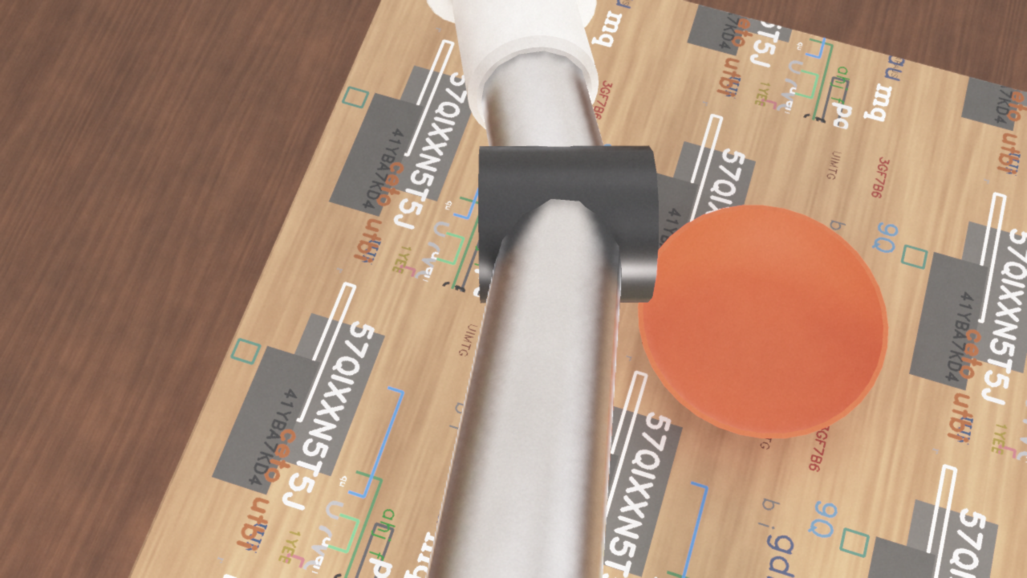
Tell which is farther away: the surface at x=874, y=381 or the surface at x=479, y=129.
Answer: surface at x=479, y=129
Tell which is farther away: the bowl @ x=764, y=322 or the surface at x=113, y=534.
Answer: surface at x=113, y=534
Tell which is farther away: the surface at x=393, y=431 or the surface at x=534, y=116.
Answer: surface at x=393, y=431
Tell which is farther away: the surface at x=481, y=232 or the surface at x=662, y=358.
Answer: surface at x=662, y=358
